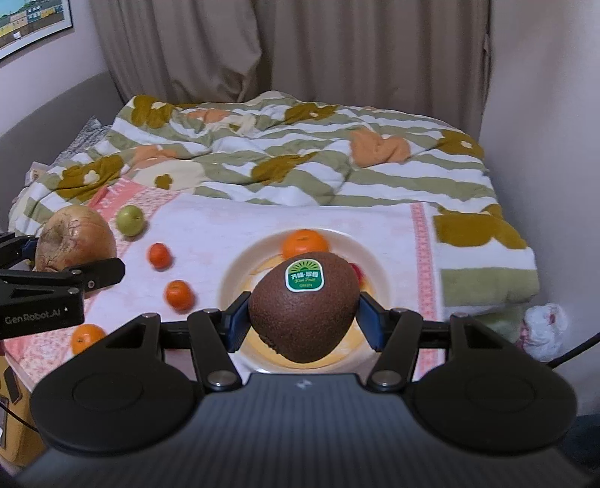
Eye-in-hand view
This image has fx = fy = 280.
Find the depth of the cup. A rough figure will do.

I don't see the cup anywhere in the frame.

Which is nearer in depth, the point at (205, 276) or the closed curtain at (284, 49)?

The point at (205, 276) is closer.

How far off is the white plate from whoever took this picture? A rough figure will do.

Roughly 14 inches from the viewpoint.

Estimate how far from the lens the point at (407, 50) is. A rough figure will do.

43 inches, roughly.

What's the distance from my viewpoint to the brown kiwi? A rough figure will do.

Its depth is about 5 inches.

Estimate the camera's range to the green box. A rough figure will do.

I don't see any green box in this image.

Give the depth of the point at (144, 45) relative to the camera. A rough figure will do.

Close to 47 inches.

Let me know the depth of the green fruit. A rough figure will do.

Somewhere near 16 inches.

